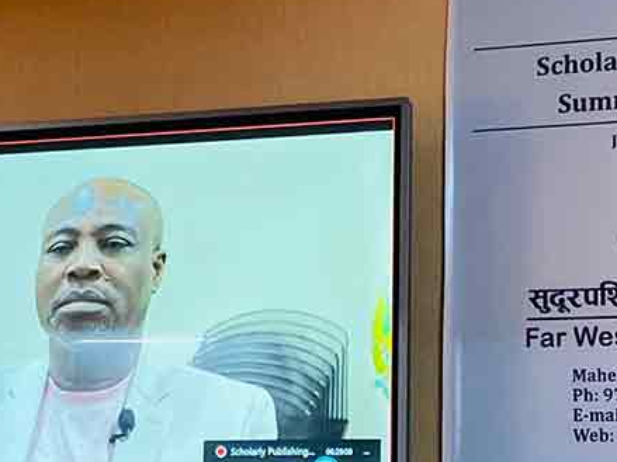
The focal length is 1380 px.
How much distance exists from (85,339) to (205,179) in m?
0.30

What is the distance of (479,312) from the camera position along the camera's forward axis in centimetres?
204

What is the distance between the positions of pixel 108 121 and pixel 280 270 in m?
0.37

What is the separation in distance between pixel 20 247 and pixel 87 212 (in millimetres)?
120

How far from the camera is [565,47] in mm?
2128

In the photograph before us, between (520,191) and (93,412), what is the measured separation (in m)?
0.72

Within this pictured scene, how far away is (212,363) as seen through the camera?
2.02 meters

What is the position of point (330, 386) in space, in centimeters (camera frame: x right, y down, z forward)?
(3, 22, 197)

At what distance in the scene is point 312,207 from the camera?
6.76 feet

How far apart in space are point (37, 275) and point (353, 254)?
49 centimetres

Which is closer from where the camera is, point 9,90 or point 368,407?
point 368,407

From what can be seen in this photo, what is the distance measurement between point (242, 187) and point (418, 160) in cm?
28

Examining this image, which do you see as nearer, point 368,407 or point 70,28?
point 368,407

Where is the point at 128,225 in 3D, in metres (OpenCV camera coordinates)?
(-0.28, -0.01, 2.11)

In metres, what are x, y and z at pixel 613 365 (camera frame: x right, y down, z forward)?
(0.44, 0.19, 1.98)

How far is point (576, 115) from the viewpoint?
2090 mm

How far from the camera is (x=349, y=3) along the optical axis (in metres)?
2.23

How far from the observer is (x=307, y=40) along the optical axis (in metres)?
2.23

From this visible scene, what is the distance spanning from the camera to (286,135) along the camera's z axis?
2.10m

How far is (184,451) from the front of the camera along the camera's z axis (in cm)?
200
